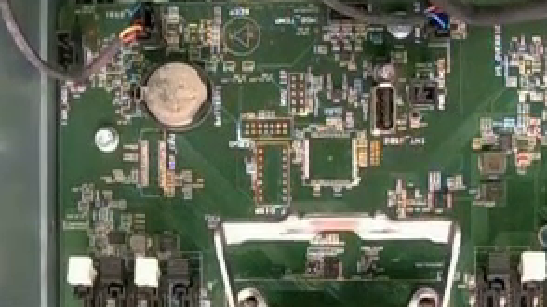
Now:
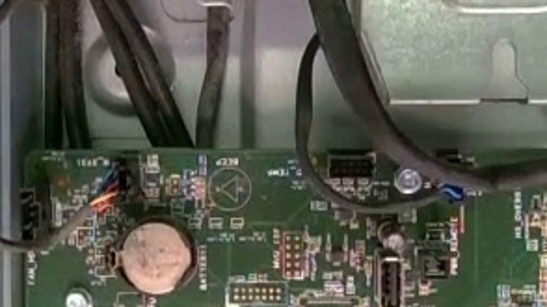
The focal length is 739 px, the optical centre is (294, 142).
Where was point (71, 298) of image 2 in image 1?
[100, 135]
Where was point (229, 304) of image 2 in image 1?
[241, 138]
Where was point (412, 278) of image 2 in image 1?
[403, 111]
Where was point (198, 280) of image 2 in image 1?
[213, 116]
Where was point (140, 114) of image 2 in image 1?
out of view
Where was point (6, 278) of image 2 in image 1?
[43, 113]
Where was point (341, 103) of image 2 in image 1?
out of view
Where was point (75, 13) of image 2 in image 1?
out of view
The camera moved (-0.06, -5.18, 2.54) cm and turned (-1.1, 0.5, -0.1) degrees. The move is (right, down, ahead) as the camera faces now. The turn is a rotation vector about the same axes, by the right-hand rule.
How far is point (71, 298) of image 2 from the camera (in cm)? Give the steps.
In image 1: (100, 135)
Lens distortion: small
Corrected for the turn = (100, 135) rotated by (1.1, -0.5, 0.1) degrees = (93, 120)
Shift in y = 120 - 298 = -178 px
Pixels from centre = 120 - 142 = -22 px
Depth = (focal length · move down - pixels from centre · move ahead) / shift = (739 · (-5.18) - (-22) · 2.54) / (-178) = (-3828.02 - (-55.88)) / (-178) = -3772.14 / (-178) = 21.2 cm
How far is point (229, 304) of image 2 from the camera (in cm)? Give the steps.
In image 1: (241, 138)
Lens distortion: small
Corrected for the turn = (241, 138) rotated by (1.1, -0.5, 0.1) degrees = (235, 124)
Shift in y = 124 - 304 = -180 px
Pixels from centre = 124 - 142 = -18 px
Depth = (focal length · move down - pixels from centre · move ahead) / shift = (739 · (-5.18) - (-18) · 2.54) / (-180) = (-3828.02 - (-45.72)) / (-180) = -3782.3 / (-180) = 21.0 cm
